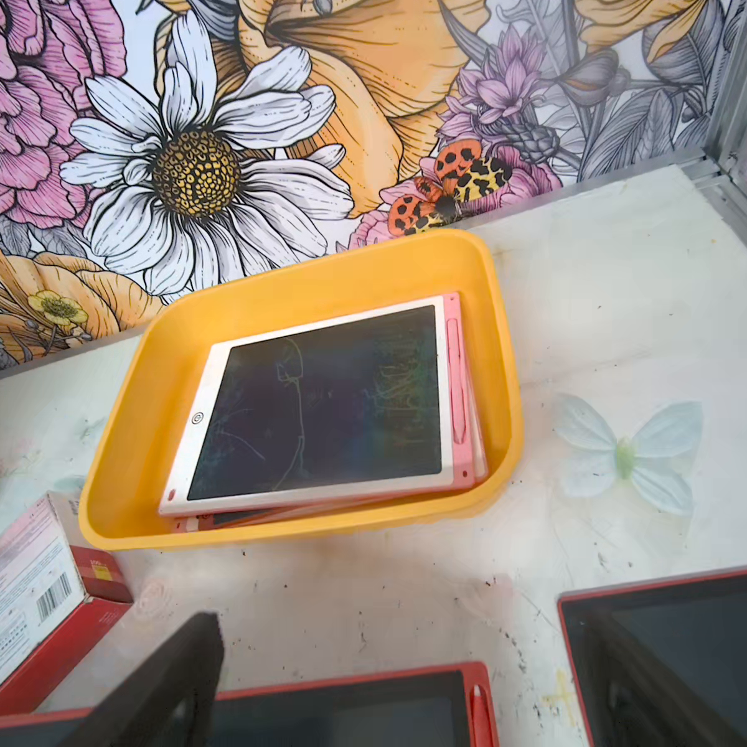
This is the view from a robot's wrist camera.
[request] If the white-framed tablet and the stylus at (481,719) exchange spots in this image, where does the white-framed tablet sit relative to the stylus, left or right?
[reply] right
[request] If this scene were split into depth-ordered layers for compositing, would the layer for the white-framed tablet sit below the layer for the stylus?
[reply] yes
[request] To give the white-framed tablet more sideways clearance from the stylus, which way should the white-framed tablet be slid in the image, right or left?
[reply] left
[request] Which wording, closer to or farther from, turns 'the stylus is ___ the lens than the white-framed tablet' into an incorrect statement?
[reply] farther from
